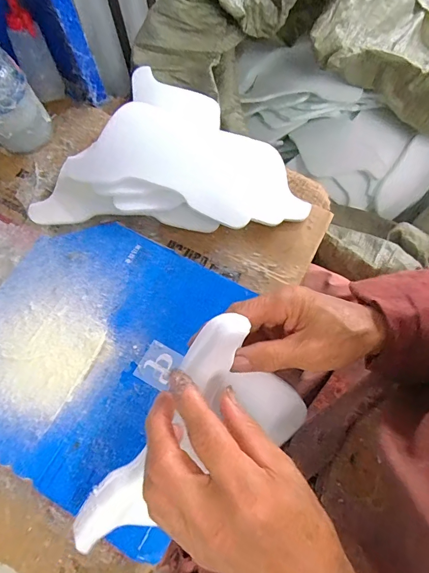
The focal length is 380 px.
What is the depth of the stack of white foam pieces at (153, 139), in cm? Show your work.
Opposite edges: (30, 204), (306, 217)
Real size ≈ 37.9 cm
Size in the image = √((306 − 30)² + (217 − 204)²) = 276 px
Distance from the camera = focal length × real size / size in the image = 380 × 37.9 / 276 = 52.2 cm
